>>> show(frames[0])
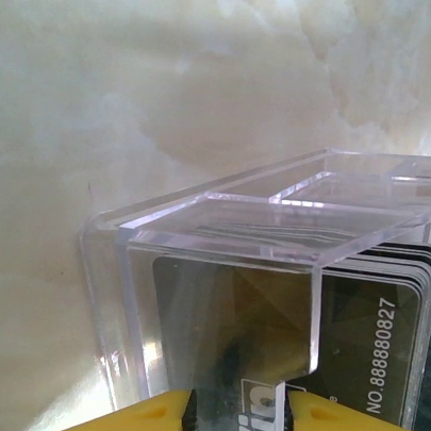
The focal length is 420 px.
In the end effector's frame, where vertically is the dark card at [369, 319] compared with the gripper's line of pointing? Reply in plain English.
Moving 0.025 metres up aligns it.
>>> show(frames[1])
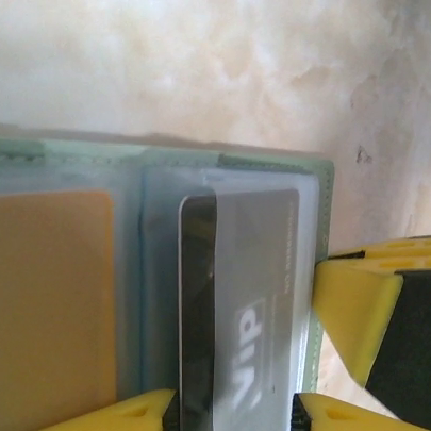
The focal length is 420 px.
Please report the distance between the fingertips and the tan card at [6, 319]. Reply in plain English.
About 0.053 metres straight-line.
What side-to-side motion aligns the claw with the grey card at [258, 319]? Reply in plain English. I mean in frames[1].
Something like 0.005 metres to the right.
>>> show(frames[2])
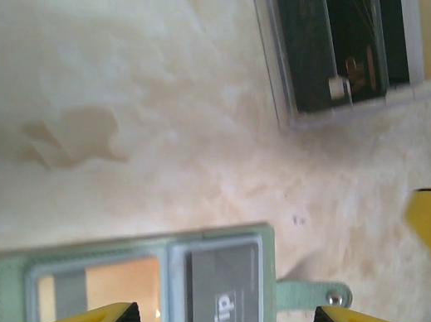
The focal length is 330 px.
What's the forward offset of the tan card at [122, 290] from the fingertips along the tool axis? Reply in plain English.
Around 0.048 metres forward.
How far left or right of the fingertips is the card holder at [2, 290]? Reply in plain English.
Roughly 0.089 metres to the left.
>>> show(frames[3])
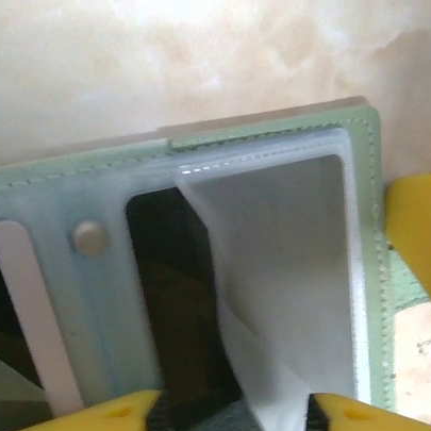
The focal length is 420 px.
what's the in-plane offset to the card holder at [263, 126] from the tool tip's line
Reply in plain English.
You'd go 0.006 metres to the right and 0.057 metres up.
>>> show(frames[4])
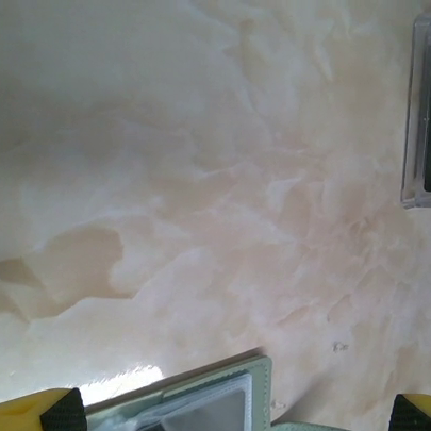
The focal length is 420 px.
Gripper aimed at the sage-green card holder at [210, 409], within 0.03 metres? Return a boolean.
false
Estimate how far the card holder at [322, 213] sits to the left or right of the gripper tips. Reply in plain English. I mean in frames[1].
Looks like 0.029 metres to the right.
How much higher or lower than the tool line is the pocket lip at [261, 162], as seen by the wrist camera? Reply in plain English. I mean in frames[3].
I'd say 0.050 metres up.
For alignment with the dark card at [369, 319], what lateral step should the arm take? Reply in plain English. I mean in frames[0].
It's 0.026 metres to the right.
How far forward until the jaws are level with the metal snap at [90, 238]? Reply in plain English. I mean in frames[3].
0.005 metres in the pointing direction.
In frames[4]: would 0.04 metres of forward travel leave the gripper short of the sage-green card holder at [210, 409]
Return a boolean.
true
